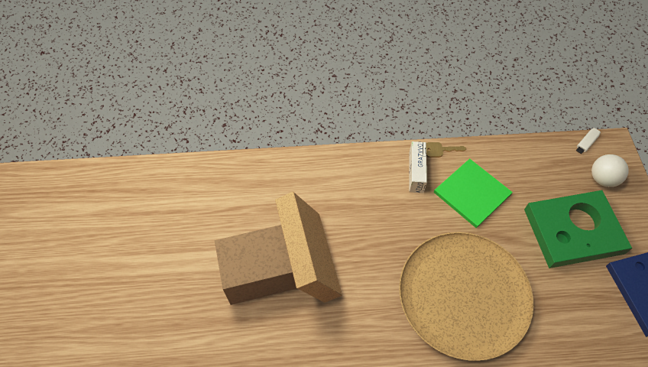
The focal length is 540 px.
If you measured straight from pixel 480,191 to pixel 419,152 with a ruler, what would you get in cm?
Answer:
Around 8.8 centimetres
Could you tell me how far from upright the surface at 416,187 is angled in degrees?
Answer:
Around 0 deg
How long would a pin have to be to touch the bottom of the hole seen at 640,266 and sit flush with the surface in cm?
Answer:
Around 0.4 centimetres
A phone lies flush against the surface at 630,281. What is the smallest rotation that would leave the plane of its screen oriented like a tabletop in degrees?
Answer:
Around 0 deg
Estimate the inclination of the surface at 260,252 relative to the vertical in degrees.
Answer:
Around 90 deg
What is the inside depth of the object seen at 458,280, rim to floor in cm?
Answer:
Around 0.9 centimetres
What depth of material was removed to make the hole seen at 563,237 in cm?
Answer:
Around 0.9 centimetres
